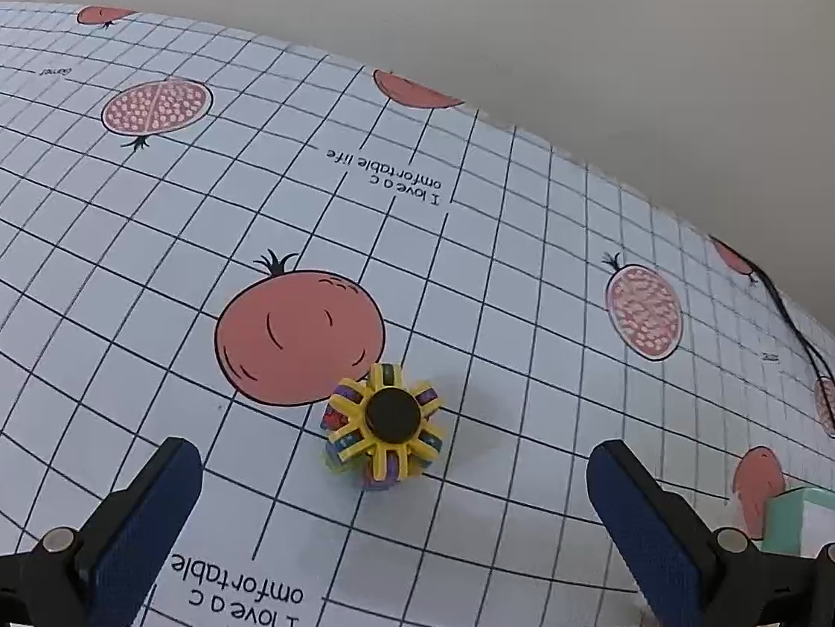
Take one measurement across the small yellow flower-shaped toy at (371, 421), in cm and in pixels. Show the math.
Physical size ≈ 3.7 cm
Edges: (331, 396), (433, 460)
Size in pixels = √((433 - 331)² + (460 - 396)²) = 120 px
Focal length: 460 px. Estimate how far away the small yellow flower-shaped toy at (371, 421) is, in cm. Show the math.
Distance from the camera = focal length · physical size / size in pixels = 460 · 3.7 / 120 = 14.2 cm
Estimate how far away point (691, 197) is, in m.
0.37
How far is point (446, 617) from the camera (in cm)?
14.4
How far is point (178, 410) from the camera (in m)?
0.16
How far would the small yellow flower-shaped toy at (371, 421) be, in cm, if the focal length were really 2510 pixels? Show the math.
Distance from the camera = focal length · physical size / size in pixels = 2510 · 3.7 / 120 = 77.4 cm
